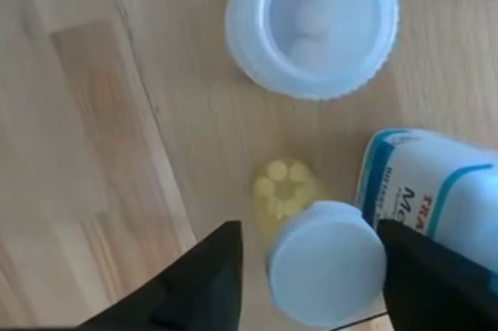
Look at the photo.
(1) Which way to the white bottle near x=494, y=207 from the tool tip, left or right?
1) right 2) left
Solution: 1) right
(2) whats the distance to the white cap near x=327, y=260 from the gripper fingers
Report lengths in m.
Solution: 0.020 metres
